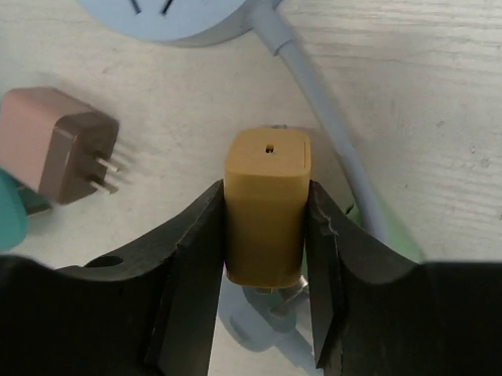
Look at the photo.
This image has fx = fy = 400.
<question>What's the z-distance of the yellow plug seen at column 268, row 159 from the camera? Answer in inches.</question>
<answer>4.9 in</answer>
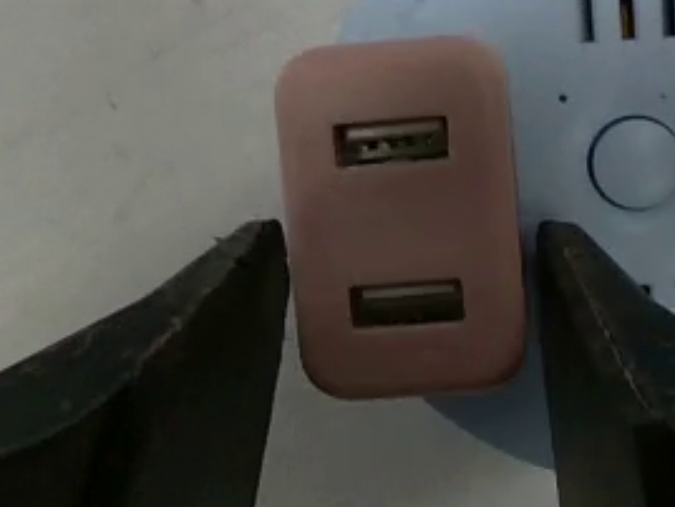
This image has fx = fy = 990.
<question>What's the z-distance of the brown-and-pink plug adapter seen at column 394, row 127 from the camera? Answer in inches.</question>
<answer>4.9 in</answer>
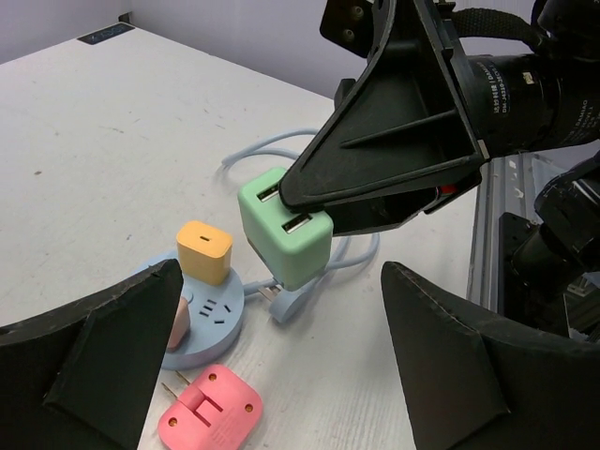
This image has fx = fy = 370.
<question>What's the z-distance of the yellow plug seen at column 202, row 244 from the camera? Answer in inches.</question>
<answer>11.4 in</answer>
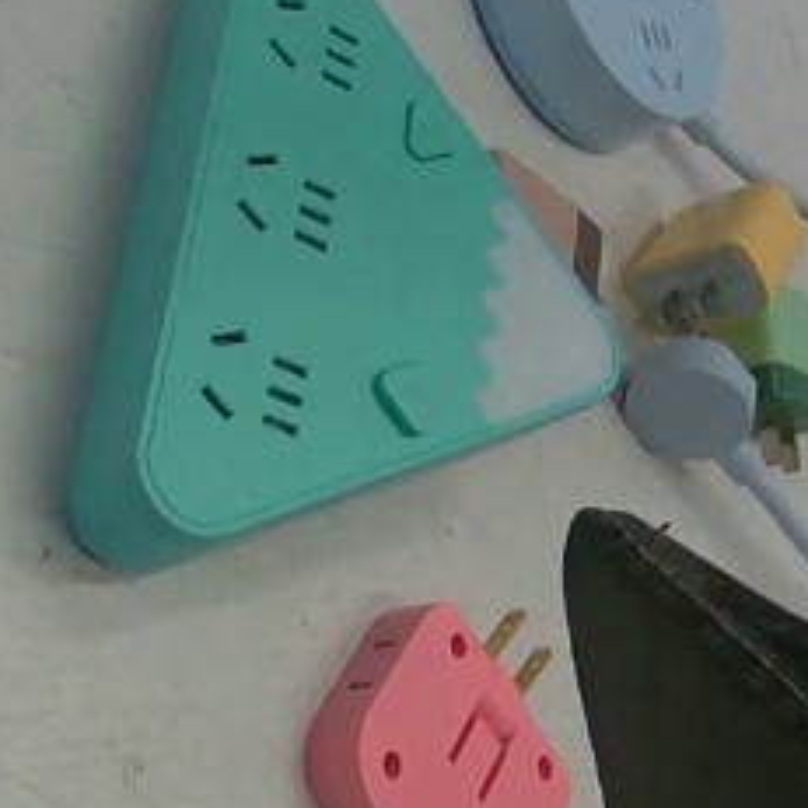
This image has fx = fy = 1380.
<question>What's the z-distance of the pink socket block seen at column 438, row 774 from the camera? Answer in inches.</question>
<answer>11.8 in</answer>
